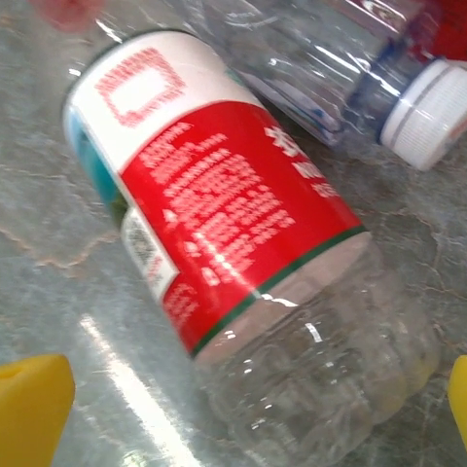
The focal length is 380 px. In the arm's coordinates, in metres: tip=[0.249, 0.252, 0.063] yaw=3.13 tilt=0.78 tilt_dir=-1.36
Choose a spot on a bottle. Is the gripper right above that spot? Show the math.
Bottle: at (308, 342)
Spot straight below the gripper: (261, 373)
Gap right in the picture ≈ 0.013 m
Gap up in the picture ≈ 0.007 m
Picture right, in the arm's axes = (cos(yaw), sin(yaw)) = (cos(3.13), sin(3.13)) = (-1.000, 0.012)
Picture up, in the arm's axes = (-sin(yaw), cos(yaw)) = (-0.012, -1.000)
Move = gap right × picture right + gap up × picture up = 0.013 × (-1.000, 0.012) + 0.007 × (-0.012, -1.000) = (-0.013, -0.007) m
Goal = tip + move = (0.249, 0.252) + (-0.013, -0.007) = (0.236, 0.245) m
Length of the move = √((-0.013)² + (-0.007)²) = 0.015 m
Lined up (within 0.02 m)? 0.015 < 0.02, so yes
